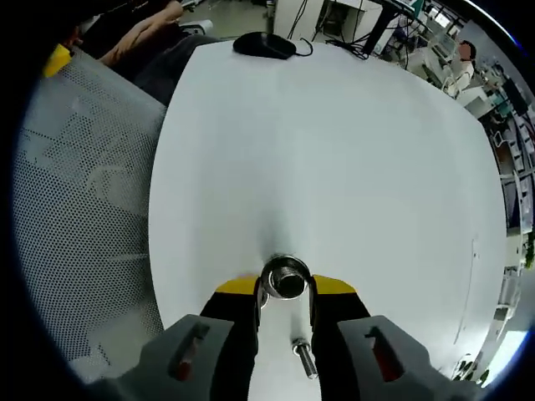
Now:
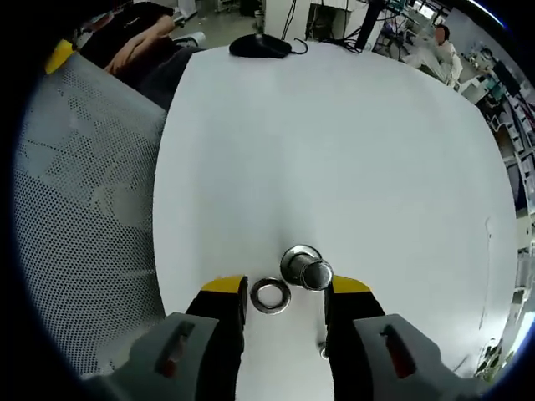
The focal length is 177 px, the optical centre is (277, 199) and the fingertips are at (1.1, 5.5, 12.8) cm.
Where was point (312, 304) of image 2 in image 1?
[289, 303]
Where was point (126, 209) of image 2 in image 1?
[121, 192]
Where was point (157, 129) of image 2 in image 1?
[156, 123]
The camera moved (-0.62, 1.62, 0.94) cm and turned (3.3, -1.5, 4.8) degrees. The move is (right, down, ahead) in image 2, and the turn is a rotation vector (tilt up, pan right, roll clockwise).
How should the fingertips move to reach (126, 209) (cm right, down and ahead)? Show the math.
In image 1: (121, 192)
Lens distortion: too large to triangulate
Estimated depth: about 14.2 cm
Right of the camera: about -16.7 cm
Down from the camera: about 1.0 cm
From the fingertips = (right, down, depth) - fingertips = (-16.7, 1.0, 14.2) - (1.1, 5.5, 12.8) = (-17.8, -4.5, 1.4) cm
If I closed now, would that point be between the fingertips? no
